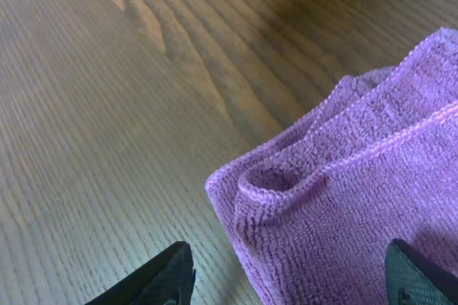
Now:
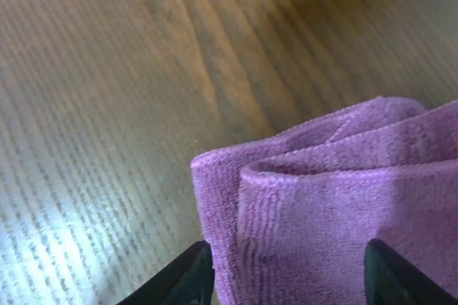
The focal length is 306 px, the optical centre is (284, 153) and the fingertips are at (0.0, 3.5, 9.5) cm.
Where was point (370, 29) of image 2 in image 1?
[350, 12]
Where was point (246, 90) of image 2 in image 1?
[250, 95]
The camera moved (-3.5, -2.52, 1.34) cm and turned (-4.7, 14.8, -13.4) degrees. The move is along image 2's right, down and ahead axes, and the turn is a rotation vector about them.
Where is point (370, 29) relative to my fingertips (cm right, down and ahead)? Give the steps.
Same point in image 1: (350, 12)
Lens distortion: small
Without the rotation = (350, 12) rotated by (4.7, -14.8, 13.4) degrees = (305, -3)
Disparity in x = 305 - 370 = -65 px
Pixels from centre = 305 - 284 = 21 px
Depth = (focal length · move right - pixels from centre · move ahead) / disparity = (306 · (-3.5) - 21 · 1.34) / (-65) = (-1071 - 28.14) / (-65) = -1099.14 / (-65) = 16.9 cm
Right of the camera = (x - centre x) · depth / focal length = (370 - 284) · 16.9 / 306 = 4.7 cm
Down from the camera = (y - centre y) · depth / focal length = (29 - 153) · 16.9 / 306 = -6.8 cm
From the fingertips = (right, down, depth) - fingertips = (4.7, -6.8, 16.9) - (0.0, 3.5, 9.5) = (4.7, -10.3, 7.4) cm
Would the fingertips close on that exact spot? no
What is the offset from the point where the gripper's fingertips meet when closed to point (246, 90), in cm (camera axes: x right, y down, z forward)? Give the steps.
Same point in image 1: (250, 95)
Lens distortion: small
Without the rotation = (250, 95) rotated by (4.7, -14.8, 13.4) degrees = (184, 48)
Disparity in x = 184 - 246 = -62 px
Pixels from centre = 184 - 284 = -100 px
Depth = (focal length · move right - pixels from centre · move ahead) / disparity = (306 · (-3.5) - (-100) · 1.34) / (-62) = (-1071 - (-134)) / (-62) = -937 / (-62) = 15.1 cm
Right of the camera = (x - centre x) · depth / focal length = (246 - 284) · 15.1 / 306 = -1.9 cm
Down from the camera = (y - centre y) · depth / focal length = (90 - 153) · 15.1 / 306 = -3.1 cm
From the fingertips = (right, down, depth) - fingertips = (-1.9, -3.1, 15.1) - (0.0, 3.5, 9.5) = (-1.9, -6.6, 5.6) cm
Would the fingertips close on that exact spot? no
